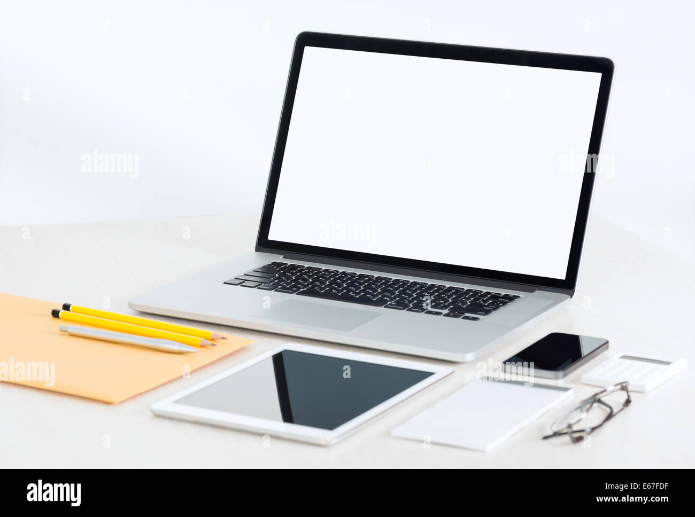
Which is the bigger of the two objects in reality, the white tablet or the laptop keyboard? The laptop keyboard
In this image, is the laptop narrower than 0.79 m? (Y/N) Y
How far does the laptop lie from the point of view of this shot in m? 1.5 m
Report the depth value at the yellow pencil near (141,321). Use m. 1.3 m
